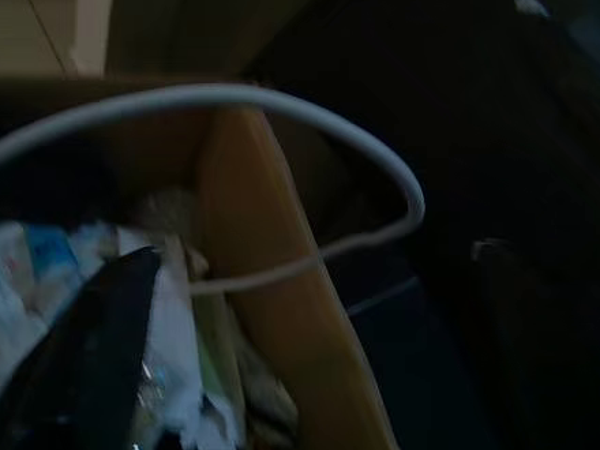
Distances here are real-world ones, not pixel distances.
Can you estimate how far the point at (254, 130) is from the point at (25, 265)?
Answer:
approx. 184mm
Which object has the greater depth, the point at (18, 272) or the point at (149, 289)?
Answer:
the point at (18, 272)
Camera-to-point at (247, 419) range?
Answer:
approx. 387mm
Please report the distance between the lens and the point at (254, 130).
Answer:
approx. 413mm
